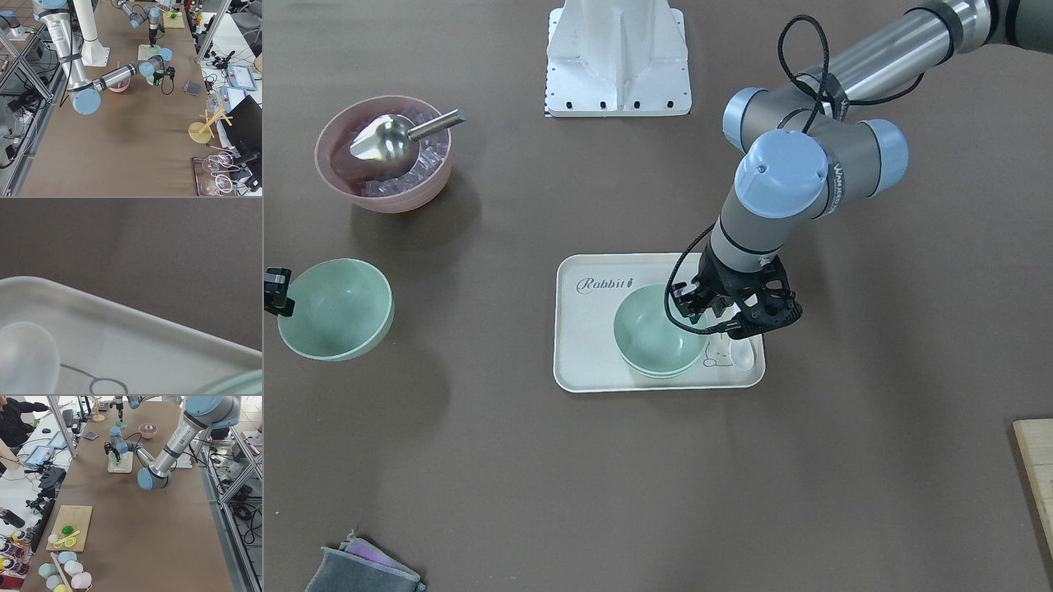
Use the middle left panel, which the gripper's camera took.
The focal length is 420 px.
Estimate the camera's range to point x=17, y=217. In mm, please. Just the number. 208
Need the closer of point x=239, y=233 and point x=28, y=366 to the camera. point x=28, y=366
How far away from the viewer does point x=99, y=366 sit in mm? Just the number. 209
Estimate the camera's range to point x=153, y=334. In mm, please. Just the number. 214
